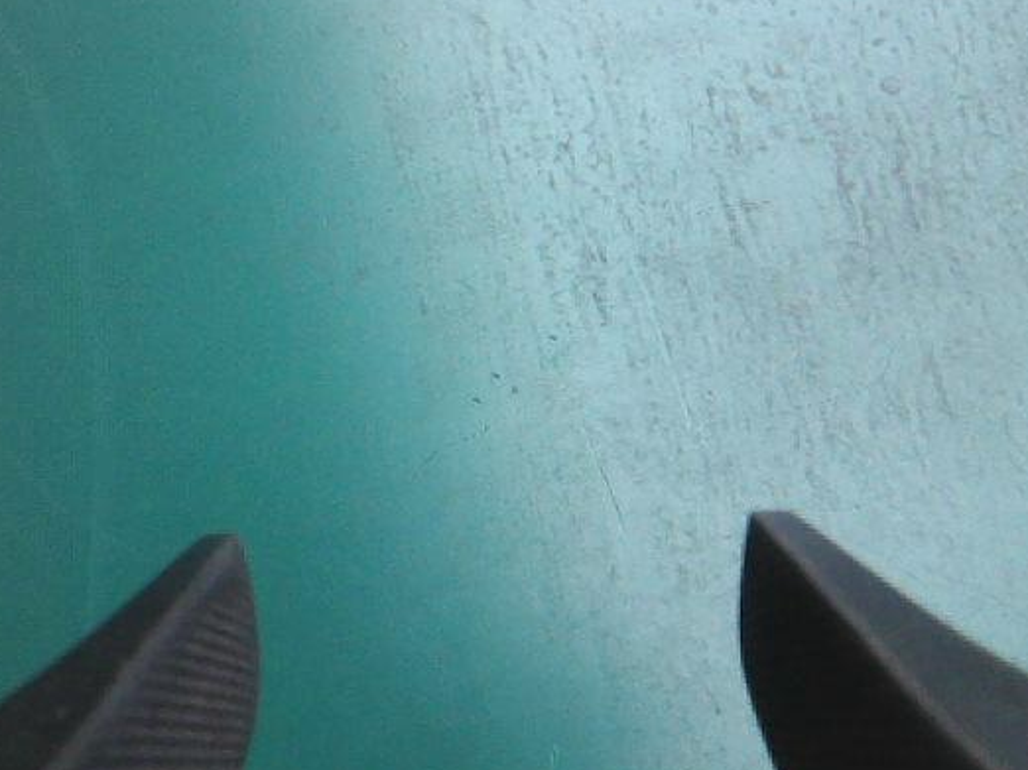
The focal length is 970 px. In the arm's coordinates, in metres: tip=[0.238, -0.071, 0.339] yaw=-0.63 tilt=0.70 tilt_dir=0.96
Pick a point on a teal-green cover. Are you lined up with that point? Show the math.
Teal-green cover: at (158, 211)
Where the gripper would land if lowered vertically: (509, 656)
Error right in the picture ≈ -0.154 m
Error up in the picture ≈ 0.202 m
Picture right, in the arm's axes = (cos(yaw), sin(yaw)) = (cos(-0.63), sin(-0.63)) = (0.808, -0.589)
Picture up, in the arm's axes = (-sin(yaw), cos(yaw)) = (0.589, 0.808)
Move = error right · picture right + error up · picture up = -0.154 · (0.808, -0.589) + 0.202 · (0.589, 0.808) = (-0.005, 0.254) m
Goal = tip + move = (0.238, -0.071) + (-0.005, 0.254) = (0.233, 0.183) m
Length of the move = √((-0.005)² + 0.254²) = 0.254 m
Lined up (within 0.02 m)? 0.254 ≥ 0.02, so no
